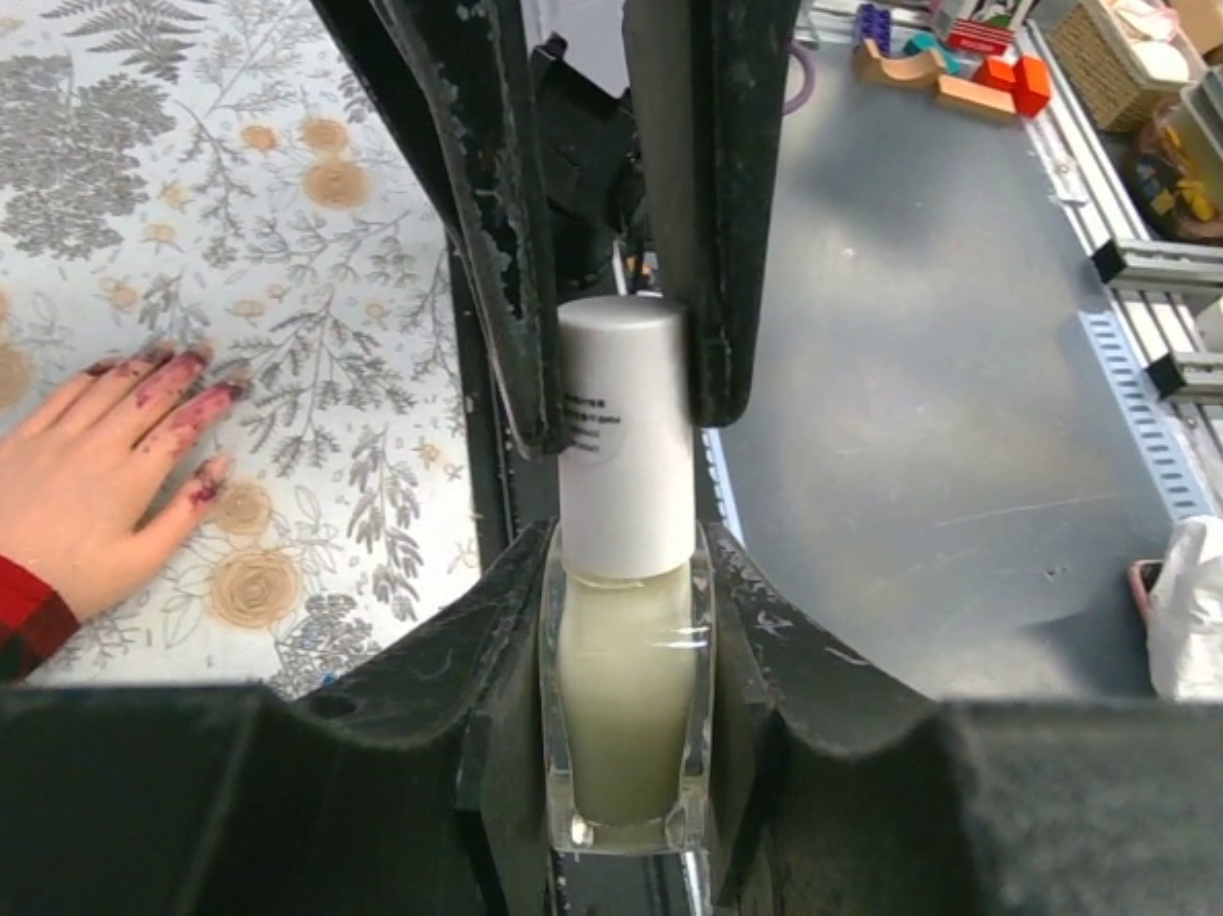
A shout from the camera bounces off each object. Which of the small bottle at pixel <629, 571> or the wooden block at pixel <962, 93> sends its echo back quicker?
the small bottle
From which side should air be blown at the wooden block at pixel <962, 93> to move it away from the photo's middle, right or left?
left
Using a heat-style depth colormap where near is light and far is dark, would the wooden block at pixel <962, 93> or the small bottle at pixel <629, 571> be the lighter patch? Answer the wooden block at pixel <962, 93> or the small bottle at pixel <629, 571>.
the small bottle
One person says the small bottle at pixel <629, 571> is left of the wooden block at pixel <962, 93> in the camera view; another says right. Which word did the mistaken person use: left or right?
right
